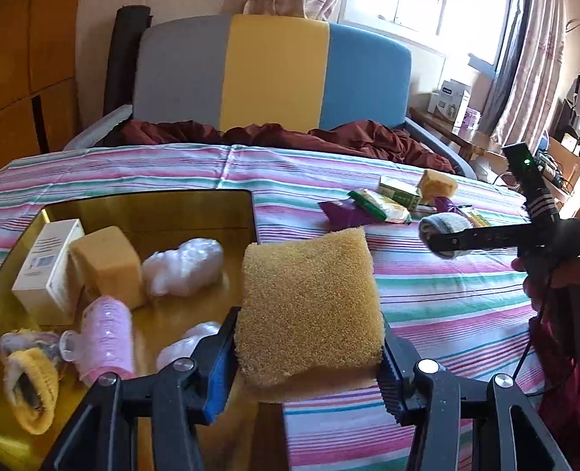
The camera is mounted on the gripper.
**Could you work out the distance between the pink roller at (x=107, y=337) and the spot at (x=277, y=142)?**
roughly 18.4 inches

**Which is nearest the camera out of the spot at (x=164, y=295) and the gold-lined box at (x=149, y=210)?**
The spot at (x=164, y=295), it seems.

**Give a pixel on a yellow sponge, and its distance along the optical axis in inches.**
(x=309, y=306), 3.7 inches

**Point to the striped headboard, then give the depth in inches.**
(x=276, y=72), 33.9 inches

